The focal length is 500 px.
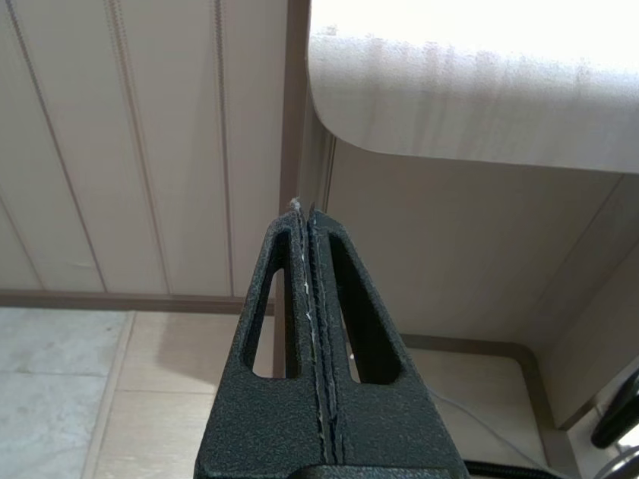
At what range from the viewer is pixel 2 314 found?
2.886 ft

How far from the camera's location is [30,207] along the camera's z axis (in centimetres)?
73.7

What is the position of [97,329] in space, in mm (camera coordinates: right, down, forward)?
(-414, 165, 883)

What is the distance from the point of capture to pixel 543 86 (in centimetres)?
21.3

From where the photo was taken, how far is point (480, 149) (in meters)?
0.234

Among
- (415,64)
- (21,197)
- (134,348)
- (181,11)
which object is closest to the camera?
(415,64)

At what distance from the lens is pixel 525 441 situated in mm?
841

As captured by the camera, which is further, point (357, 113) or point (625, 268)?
point (625, 268)

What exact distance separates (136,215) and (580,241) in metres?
0.660

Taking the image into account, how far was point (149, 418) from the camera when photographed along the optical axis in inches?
30.79

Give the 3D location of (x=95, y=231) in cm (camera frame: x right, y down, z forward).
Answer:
(-37.0, -1.3, 78.1)

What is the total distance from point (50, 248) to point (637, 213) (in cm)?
87.6

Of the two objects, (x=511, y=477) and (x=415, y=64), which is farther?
(x=511, y=477)

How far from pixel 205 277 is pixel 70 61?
41.7cm

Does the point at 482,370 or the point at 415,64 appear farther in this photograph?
the point at 482,370

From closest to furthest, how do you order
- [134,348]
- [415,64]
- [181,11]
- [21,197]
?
[415,64], [181,11], [21,197], [134,348]

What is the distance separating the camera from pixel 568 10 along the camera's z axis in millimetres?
211

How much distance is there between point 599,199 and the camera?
0.715 m

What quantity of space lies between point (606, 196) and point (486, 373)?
0.373 meters

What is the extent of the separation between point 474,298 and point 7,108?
2.492ft

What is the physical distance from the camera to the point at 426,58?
207mm

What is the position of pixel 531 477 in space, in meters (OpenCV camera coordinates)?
(0.314, 0.360, 0.796)

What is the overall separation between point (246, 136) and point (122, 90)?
0.551 feet
